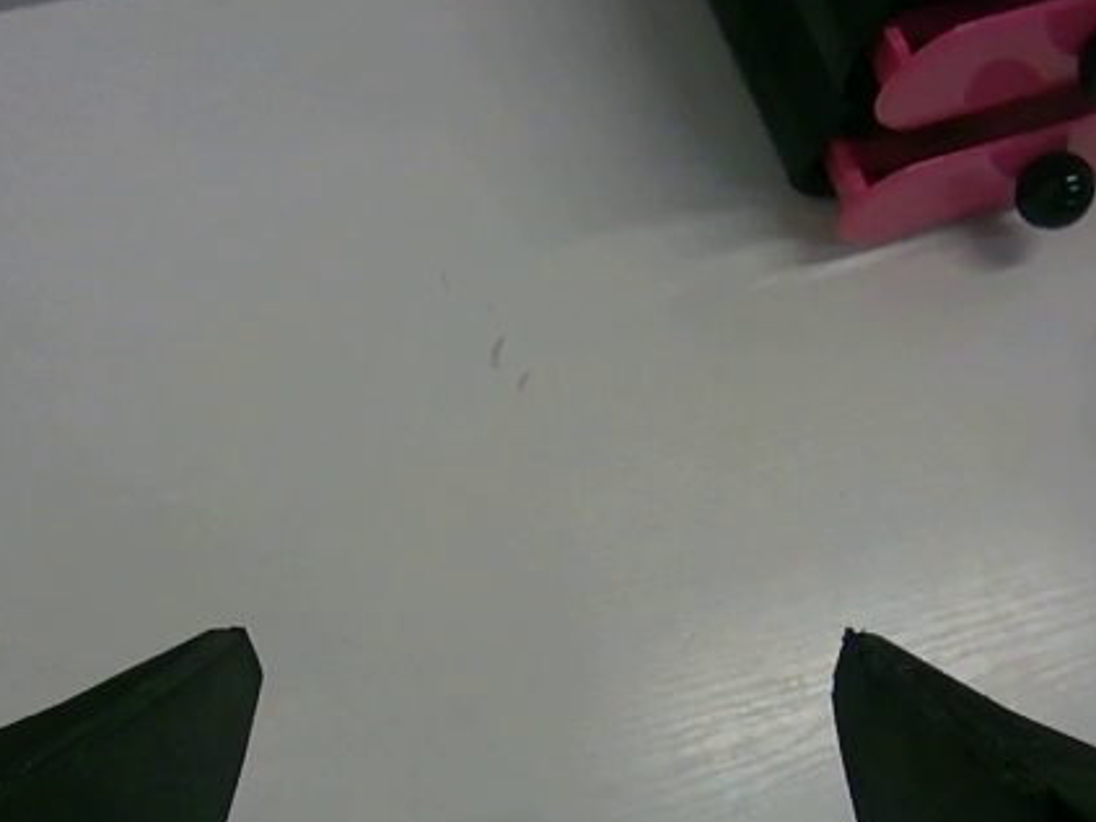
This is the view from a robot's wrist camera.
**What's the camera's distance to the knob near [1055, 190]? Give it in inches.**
16 in

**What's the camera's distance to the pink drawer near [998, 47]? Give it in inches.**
13 in

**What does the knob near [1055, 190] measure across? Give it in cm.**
3 cm

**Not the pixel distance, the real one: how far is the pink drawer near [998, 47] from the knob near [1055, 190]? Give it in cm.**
8 cm

